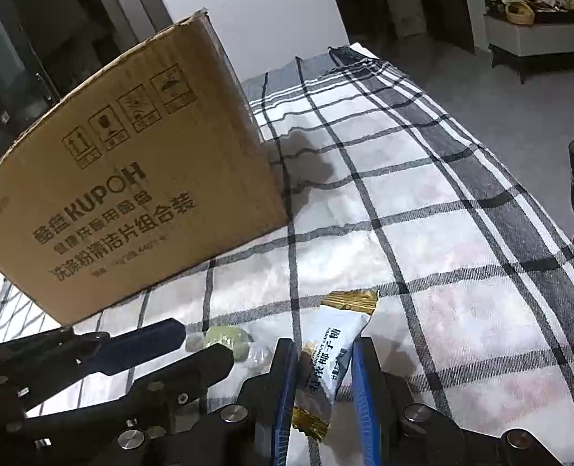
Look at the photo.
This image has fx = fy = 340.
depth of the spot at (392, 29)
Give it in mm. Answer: 2857 millimeters
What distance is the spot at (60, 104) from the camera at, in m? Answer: 0.150 meters
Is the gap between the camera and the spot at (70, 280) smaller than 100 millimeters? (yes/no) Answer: no
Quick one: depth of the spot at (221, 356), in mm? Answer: 155 millimeters
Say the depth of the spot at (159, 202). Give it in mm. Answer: 207 millimeters
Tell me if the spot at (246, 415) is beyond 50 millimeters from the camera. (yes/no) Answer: yes
